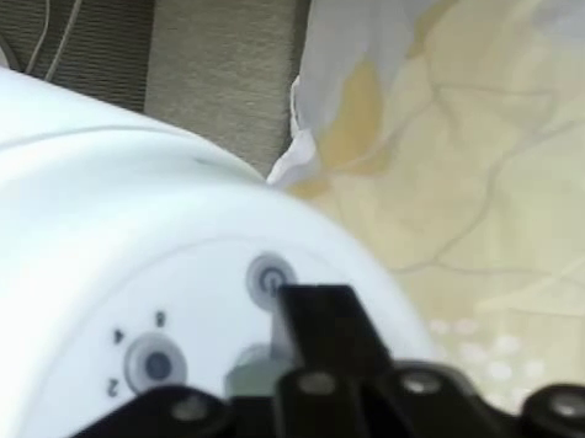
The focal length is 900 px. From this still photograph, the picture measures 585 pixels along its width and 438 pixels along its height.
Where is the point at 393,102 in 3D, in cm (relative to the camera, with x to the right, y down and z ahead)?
(6.4, -7.7, 61.9)

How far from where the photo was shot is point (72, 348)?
15.8 cm

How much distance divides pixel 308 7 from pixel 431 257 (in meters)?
0.239

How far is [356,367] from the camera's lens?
0.139 m

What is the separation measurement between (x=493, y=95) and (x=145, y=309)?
436 mm

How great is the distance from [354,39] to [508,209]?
0.577ft

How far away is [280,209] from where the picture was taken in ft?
0.627

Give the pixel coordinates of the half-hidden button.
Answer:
[256,352]

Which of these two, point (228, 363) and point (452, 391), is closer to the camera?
point (452, 391)

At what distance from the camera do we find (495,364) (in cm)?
57.5

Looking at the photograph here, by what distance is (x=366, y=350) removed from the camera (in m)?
0.143

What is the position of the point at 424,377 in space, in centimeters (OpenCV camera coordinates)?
(1.8, 2.2, 13.2)

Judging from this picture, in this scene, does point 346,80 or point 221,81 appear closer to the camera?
point 346,80

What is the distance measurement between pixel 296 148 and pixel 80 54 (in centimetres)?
45.2

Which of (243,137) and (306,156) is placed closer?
(306,156)

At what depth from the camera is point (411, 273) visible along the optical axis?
1.958 ft

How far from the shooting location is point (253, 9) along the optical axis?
0.751m

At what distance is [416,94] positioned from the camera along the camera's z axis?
0.605 meters
